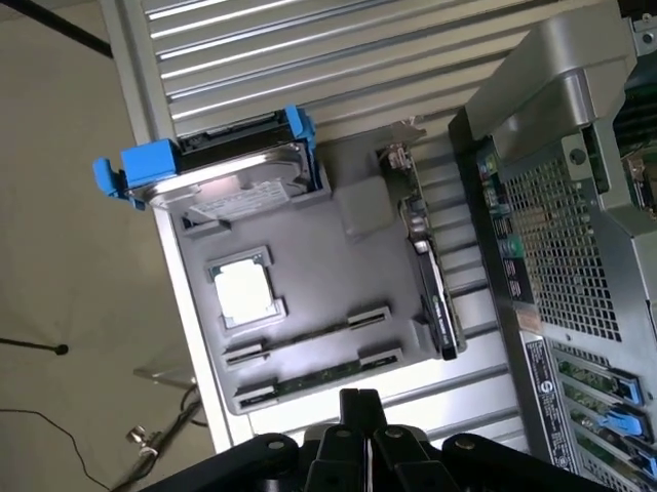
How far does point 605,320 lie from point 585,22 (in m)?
0.16

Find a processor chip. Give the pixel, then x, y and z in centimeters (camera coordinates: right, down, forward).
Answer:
(244, 289), at (-7.1, 3.3, 34.7)

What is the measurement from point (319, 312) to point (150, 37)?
0.994ft

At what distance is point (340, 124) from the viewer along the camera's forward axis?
37.2 cm

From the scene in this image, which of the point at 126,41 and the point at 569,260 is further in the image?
the point at 126,41

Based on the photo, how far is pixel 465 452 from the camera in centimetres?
9.8

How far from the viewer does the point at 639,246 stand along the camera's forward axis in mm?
196

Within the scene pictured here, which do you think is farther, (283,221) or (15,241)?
(15,241)

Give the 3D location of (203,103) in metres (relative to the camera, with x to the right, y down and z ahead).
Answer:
(-0.116, -0.138, 0.375)

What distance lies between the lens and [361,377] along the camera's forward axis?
0.35 meters

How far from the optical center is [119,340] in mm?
1218

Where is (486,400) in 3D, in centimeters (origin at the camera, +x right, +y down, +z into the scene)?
(14.1, 13.4, 35.8)

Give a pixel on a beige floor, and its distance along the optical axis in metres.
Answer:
[63,257], 1.236 metres

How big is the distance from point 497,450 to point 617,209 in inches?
6.80

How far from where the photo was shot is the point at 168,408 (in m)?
1.20

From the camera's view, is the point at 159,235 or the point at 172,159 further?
the point at 159,235

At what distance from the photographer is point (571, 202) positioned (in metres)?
0.24

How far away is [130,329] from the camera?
1.22 m

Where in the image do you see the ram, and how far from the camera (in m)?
[315,377], 0.347 m

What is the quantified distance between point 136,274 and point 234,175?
114.0cm
